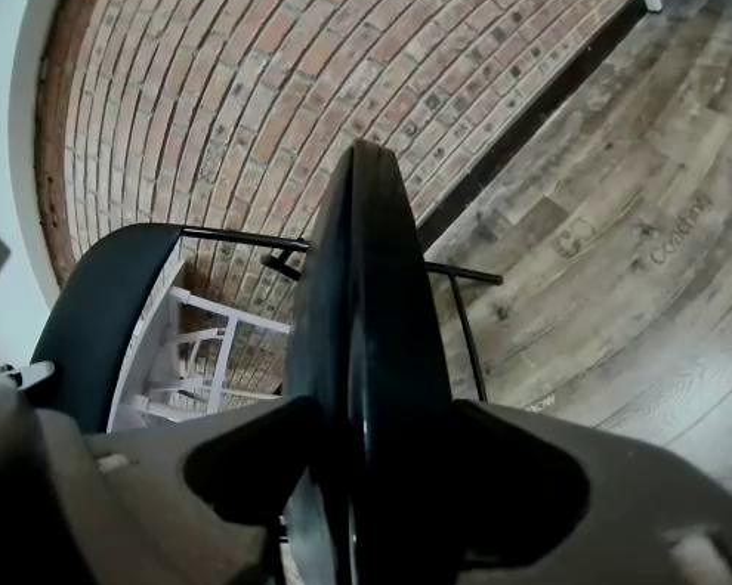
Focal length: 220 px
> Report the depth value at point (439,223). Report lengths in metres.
around 0.717 m
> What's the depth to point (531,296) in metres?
around 0.436 m
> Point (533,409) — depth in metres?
around 0.356 m
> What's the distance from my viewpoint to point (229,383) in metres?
around 1.307 m
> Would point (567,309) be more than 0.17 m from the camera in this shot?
yes
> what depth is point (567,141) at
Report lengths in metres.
around 0.415 m
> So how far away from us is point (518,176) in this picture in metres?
around 0.539 m
